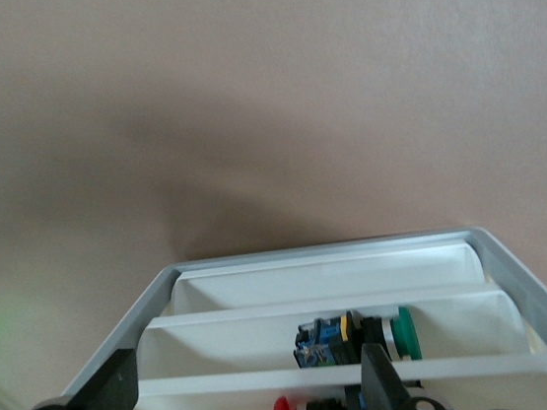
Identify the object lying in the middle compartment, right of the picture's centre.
It looks like an electrical push button with a green cap and a black and blue body.

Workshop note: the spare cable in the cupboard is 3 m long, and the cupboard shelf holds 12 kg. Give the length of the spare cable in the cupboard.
The spare cable is 3 m long.

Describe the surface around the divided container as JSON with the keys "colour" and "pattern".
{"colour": "beige-brown", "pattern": "plain"}

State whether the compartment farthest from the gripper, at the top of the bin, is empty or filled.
The farthest compartment looks empty.

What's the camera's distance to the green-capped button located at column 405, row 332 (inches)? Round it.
9

